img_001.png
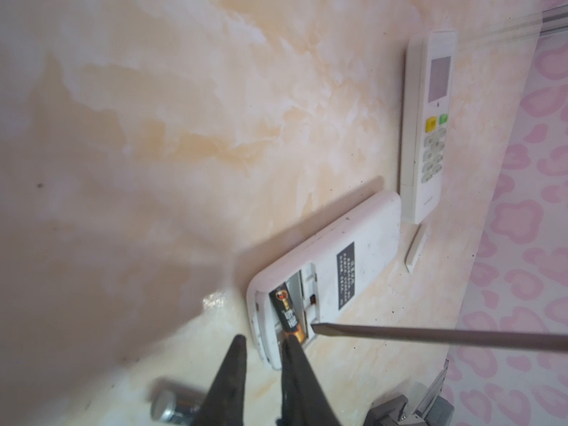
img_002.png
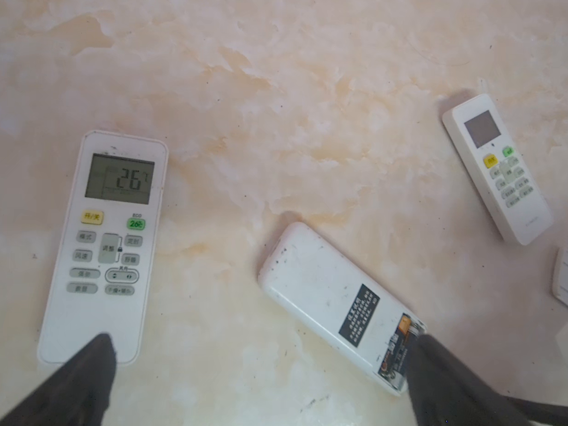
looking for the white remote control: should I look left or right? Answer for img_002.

left

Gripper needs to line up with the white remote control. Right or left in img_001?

right

